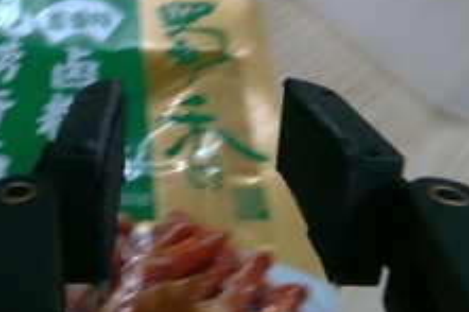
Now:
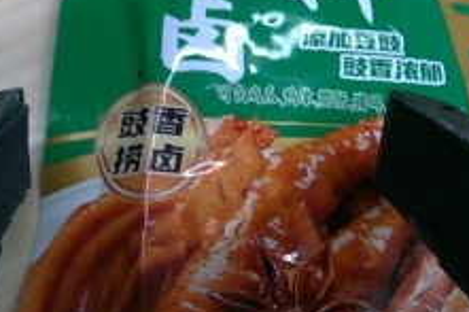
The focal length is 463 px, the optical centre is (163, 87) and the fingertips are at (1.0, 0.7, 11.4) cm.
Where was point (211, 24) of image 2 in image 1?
out of view
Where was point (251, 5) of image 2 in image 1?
[14, 141]
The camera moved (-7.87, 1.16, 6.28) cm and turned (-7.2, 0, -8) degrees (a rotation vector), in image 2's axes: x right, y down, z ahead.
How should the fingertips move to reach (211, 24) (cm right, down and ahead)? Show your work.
Match in image 1: out of view, so can't triangulate
Depth by eye ≈ 12.0 cm
Right of the camera = (x − centre x) × depth / focal length = (211 − 163) × 12.0 / 463 = 1.2 cm
Down from the camera = (y − centre y) × depth / focal length = (24 − 87) × 12.0 / 463 = -1.6 cm
From the fingertips = (right, down, depth) − fingertips = (1.2, -1.6, 12.0) − (1.0, 0.7, 11.4) = (0.2, -2.3, 0.6) cm
If I closed now, would that point be between the fingertips? no
